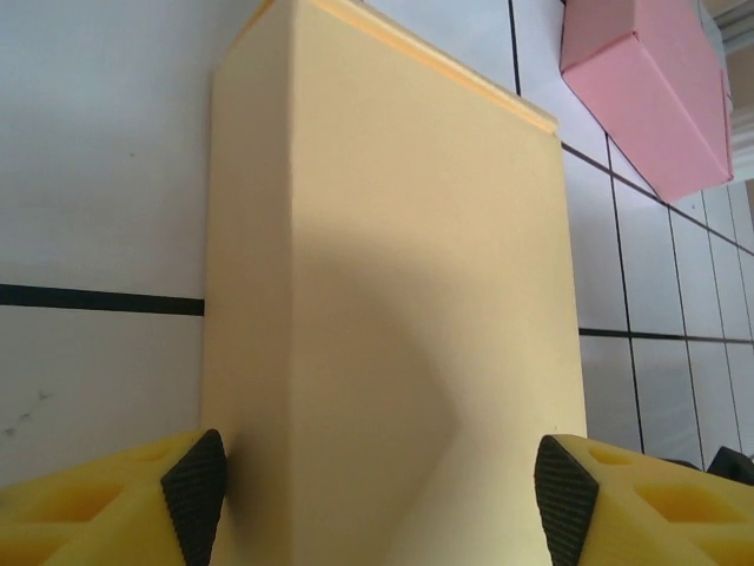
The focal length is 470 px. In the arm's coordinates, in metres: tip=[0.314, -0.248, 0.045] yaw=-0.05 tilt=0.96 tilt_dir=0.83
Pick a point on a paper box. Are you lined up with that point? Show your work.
Paper box: pixel (391, 341)
Spot straight below the gripper: (381, 455)
Error right in the picture: about 0.001 m
Error up in the picture: about 0.023 m
Picture right, in the arm's axes = (cos(yaw), sin(yaw)) = (cos(-0.05), sin(-0.05)) = (0.999, -0.050)
Picture up, in the arm's axes = (-sin(yaw), cos(yaw)) = (0.050, 0.999)
Move = error right * picture right + error up * picture up = 0.001 * (0.999, -0.050) + 0.023 * (0.050, 0.999) = (0.002, 0.023) m
Target = tip + move = (0.314, -0.248) + (0.002, 0.023) = (0.316, -0.225) m
Length of the move = sqrt(0.002^2 + 0.023^2) = 0.023 m
Lined up (within 0.02 m)? 0.023 >= 0.02, so no
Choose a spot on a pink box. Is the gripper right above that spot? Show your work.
Pink box: pixel (640, 64)
Spot straight below the gripper: (381, 455)
Error right in the picture: about 0.179 m
Error up in the picture: about 0.182 m
Picture right, in the arm's axes = (cos(yaw), sin(yaw)) = (cos(-0.05), sin(-0.05)) = (0.999, -0.050)
Picture up, in the arm's axes = (-sin(yaw), cos(yaw)) = (0.050, 0.999)
Move = error right * picture right + error up * picture up = 0.179 * (0.999, -0.050) + 0.182 * (0.050, 0.999) = (0.188, 0.173) m
Target = tip + move = (0.314, -0.248) + (0.188, 0.173) = (0.502, -0.075) m
Length of the move = sqrt(0.188^2 + 0.173^2) = 0.255 m
Lined up (within 0.02 m)? 0.255 >= 0.02, so no
